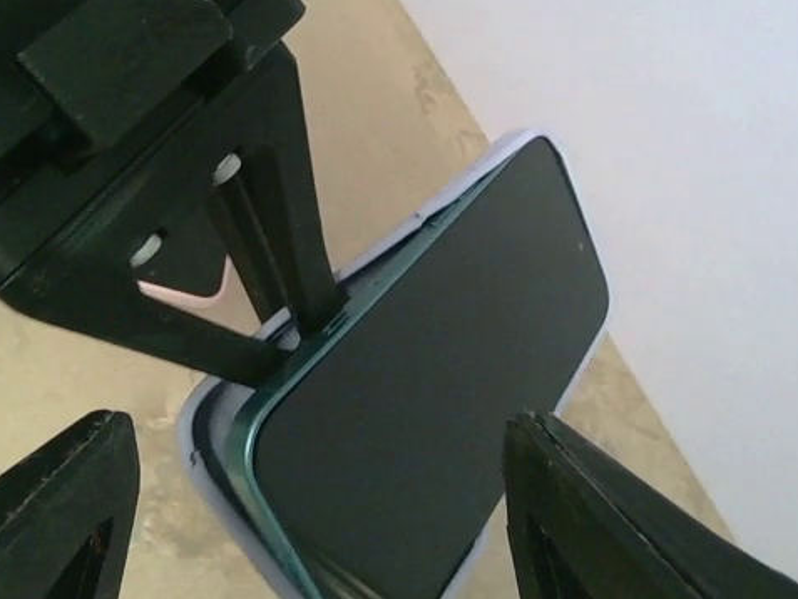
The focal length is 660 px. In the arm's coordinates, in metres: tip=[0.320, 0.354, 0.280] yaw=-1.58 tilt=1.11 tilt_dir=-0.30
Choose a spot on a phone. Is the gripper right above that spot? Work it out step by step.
Phone: at (472, 328)
Spot straight below the gripper: (233, 486)
Gap right in the image ≈ 0.062 m
Gap up in the image ≈ 0.044 m
Image right, in the arm's axes = (cos(yaw), sin(yaw)) = (cos(-1.58), sin(-1.58)) = (-0.009, -1.000)
Image up, in the arm's axes = (-sin(yaw), cos(yaw)) = (1.000, -0.009)
Move = gap right × image right + gap up × image up = 0.062 × (-0.009, -1.000) + 0.044 × (1.000, -0.009) = (0.043, -0.062) m
New position = tip + move = (0.320, 0.354) + (0.043, -0.062) = (0.363, 0.292) m
Distance to move = √(0.043² + (-0.062)²) = 0.075 m
Lined up (within 0.02 m)? 0.075 ≥ 0.02, so no
